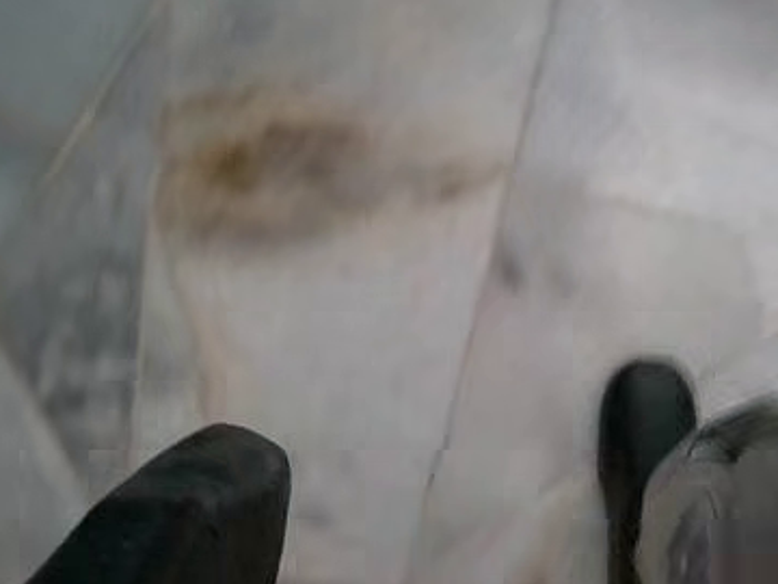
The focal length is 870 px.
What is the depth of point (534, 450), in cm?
63.2
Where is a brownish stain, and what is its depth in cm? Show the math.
Position in the image: (260, 165)
Opposite edges: (165, 165), (498, 165)
Span in the image = 498 - 165 = 333 px
Physical span: about 24.6 cm
Distance from the camera = focal length * physical span / span in the image = 870 * 24.6 / 333 = 64.3 cm
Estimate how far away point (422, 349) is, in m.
0.63
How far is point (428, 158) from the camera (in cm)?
62.3
